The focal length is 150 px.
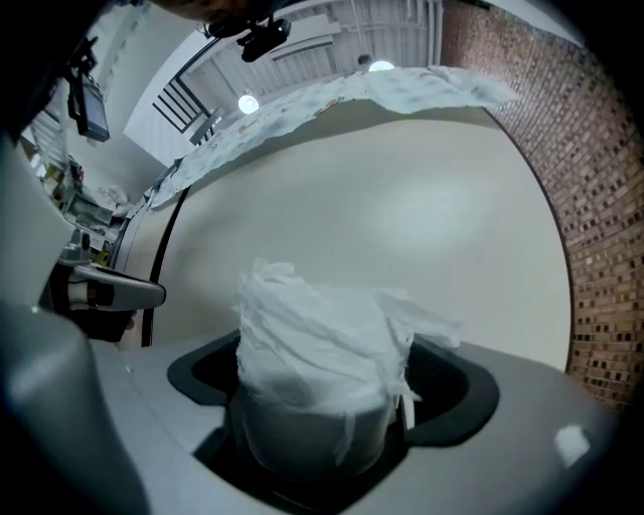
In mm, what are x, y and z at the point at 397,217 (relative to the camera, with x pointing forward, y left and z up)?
(141, -75, 40)

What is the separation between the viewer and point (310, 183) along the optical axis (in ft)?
0.647

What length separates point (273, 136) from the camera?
0.801 ft

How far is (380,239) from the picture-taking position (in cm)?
14.1

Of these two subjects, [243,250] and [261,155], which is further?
[261,155]

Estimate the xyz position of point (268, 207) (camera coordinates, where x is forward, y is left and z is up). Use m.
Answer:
(0.211, 0.081, 0.073)

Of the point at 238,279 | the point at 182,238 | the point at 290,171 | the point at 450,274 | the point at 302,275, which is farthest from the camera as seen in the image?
the point at 182,238

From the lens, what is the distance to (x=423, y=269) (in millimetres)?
119

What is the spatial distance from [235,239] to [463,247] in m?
0.285

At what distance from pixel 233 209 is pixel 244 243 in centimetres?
9.1

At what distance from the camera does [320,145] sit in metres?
0.221

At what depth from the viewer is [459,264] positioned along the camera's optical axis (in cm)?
10.8

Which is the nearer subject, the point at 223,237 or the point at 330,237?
the point at 330,237

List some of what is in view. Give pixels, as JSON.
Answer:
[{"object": "ragged roll", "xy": [316, 346]}]

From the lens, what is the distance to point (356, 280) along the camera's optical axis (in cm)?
13.7

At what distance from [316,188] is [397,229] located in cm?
11.6

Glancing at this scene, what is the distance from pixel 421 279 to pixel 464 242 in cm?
5.7

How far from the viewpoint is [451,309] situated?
101 mm
